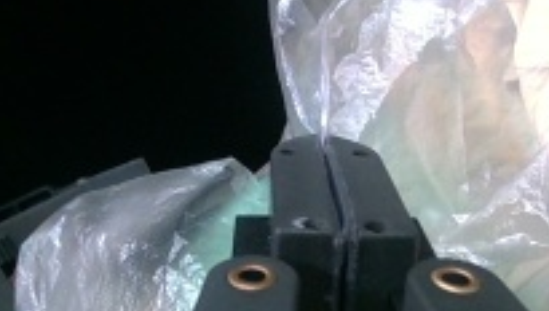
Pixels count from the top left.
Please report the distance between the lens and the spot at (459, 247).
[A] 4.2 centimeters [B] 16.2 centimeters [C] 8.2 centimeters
B
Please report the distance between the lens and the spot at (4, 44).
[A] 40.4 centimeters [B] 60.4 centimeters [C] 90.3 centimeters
C
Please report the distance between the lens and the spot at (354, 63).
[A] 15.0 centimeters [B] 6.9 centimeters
A
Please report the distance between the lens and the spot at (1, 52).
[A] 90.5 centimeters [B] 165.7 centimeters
A
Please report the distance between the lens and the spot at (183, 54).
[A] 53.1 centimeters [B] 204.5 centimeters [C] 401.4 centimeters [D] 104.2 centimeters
D
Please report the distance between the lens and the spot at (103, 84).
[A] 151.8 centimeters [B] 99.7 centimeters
B
